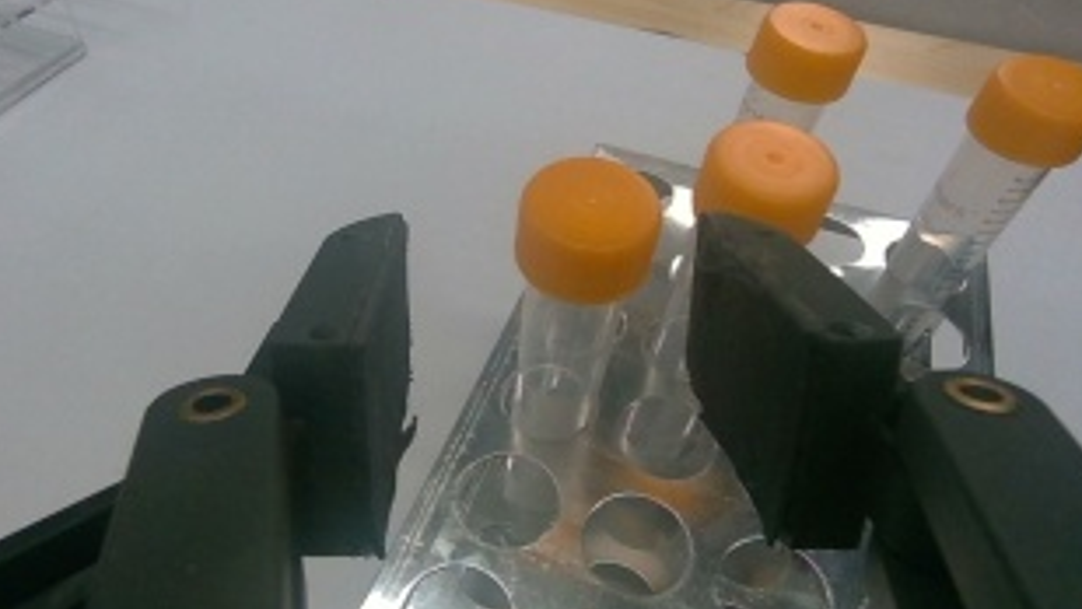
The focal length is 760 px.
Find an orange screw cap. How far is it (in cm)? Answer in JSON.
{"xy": [768, 176], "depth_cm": 11.5}
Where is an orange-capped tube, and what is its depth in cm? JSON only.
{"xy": [586, 208], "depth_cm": 10.8}
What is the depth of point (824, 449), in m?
0.078
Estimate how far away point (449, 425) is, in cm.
23.2
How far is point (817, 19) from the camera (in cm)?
15.1
